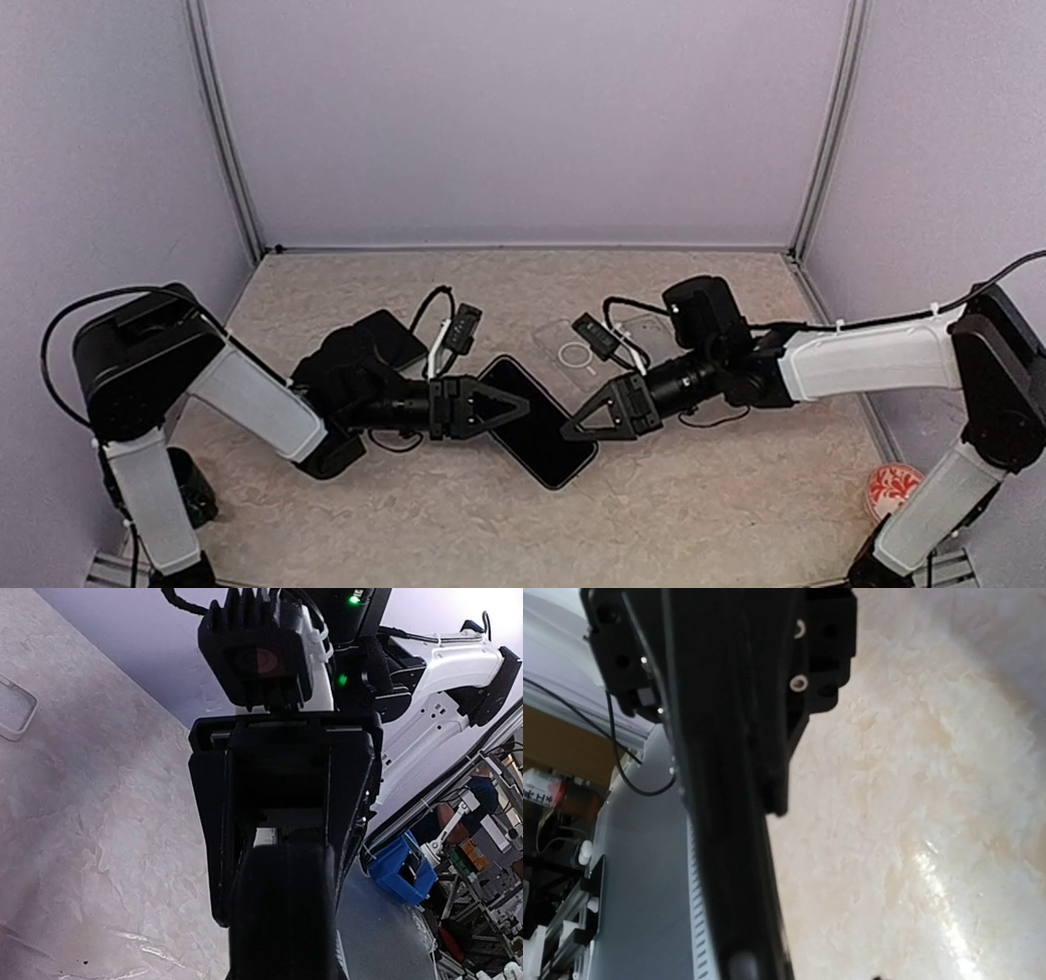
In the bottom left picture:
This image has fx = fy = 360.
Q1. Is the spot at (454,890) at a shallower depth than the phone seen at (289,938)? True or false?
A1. false

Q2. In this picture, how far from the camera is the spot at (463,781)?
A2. approx. 72.8 cm

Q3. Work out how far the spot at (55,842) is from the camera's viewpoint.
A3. approx. 25.1 cm

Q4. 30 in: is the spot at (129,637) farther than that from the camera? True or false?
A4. false

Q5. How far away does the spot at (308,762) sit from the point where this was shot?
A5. approx. 16.4 cm

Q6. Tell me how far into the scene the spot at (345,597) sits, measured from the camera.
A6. approx. 19.8 cm

